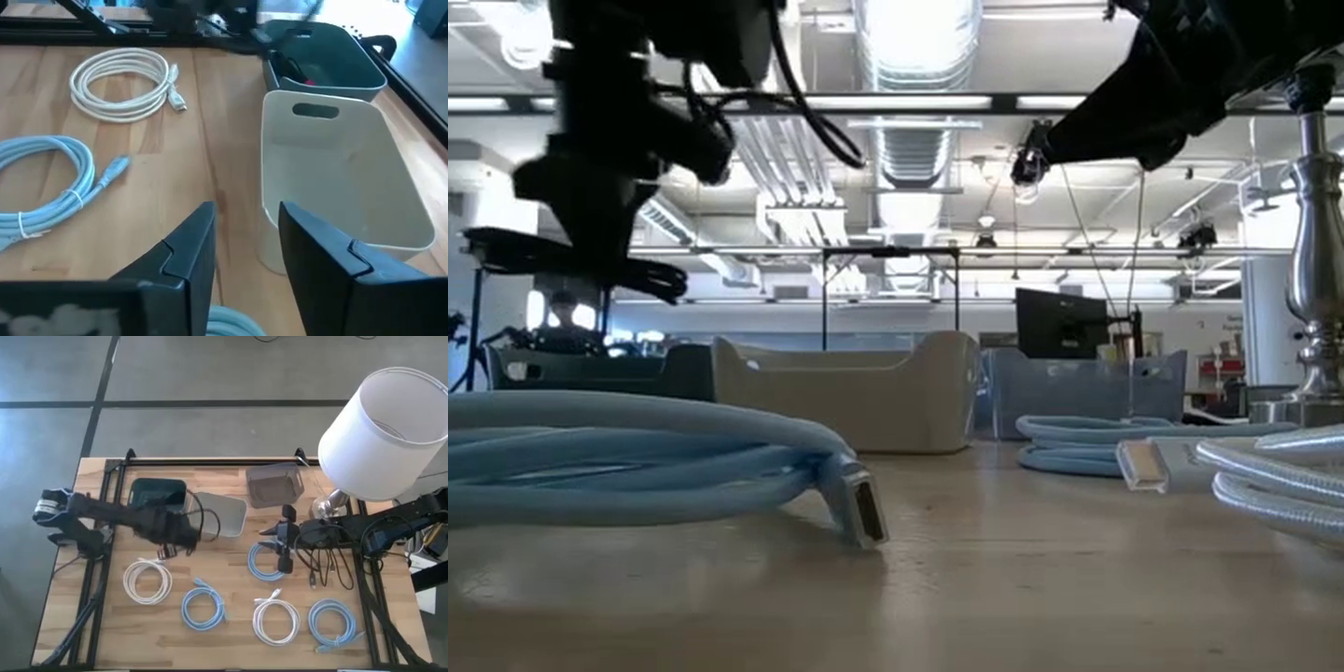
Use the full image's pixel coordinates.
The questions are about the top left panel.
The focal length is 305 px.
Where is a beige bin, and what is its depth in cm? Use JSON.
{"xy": [338, 177], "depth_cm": 38.2}
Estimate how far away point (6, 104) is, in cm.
42.2
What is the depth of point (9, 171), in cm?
33.9
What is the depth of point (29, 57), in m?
0.509
